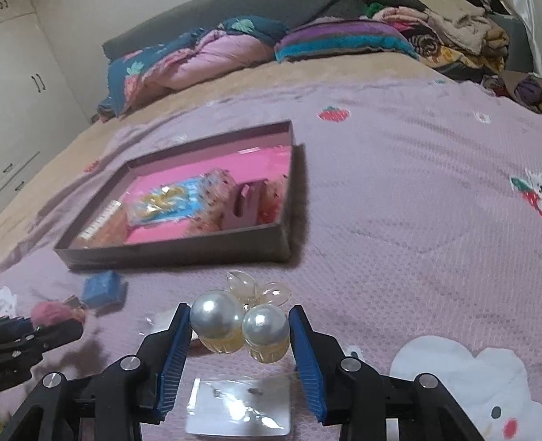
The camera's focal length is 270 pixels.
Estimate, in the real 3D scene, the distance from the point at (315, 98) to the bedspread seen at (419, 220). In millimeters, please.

408

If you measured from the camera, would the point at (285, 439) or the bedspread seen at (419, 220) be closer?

point at (285, 439)

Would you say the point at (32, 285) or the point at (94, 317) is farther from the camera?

point at (32, 285)

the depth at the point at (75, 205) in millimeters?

444

